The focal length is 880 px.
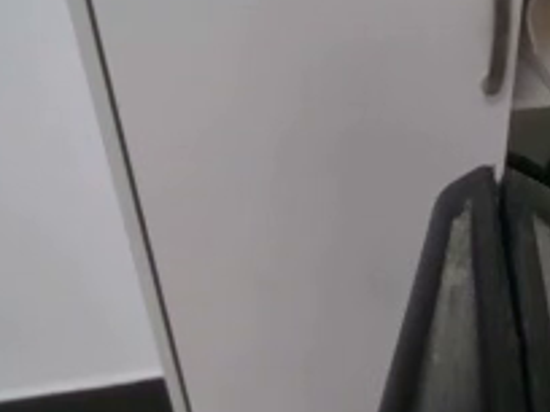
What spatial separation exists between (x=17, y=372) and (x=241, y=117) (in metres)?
0.610

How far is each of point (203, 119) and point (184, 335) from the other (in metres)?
0.173

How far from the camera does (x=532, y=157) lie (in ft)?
2.891

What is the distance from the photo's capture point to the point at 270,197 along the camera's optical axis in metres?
0.547

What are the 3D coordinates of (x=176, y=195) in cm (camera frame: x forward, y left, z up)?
(53.5, 5.5, 0.6)

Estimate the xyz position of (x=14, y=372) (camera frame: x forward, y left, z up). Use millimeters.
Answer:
(1010, 274, -182)

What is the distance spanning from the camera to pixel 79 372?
1.020 meters

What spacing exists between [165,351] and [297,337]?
0.297ft

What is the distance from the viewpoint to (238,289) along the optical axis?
0.592 metres

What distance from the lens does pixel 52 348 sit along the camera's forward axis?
3.254 ft

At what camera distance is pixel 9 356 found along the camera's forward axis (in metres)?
0.994

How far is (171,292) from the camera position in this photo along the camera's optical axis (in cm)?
58.3

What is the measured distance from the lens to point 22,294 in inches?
36.94

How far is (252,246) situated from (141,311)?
42.5 centimetres

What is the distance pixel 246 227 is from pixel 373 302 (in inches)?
4.69

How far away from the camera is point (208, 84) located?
1.612ft

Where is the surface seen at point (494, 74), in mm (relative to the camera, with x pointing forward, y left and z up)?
(502, -127, 76)
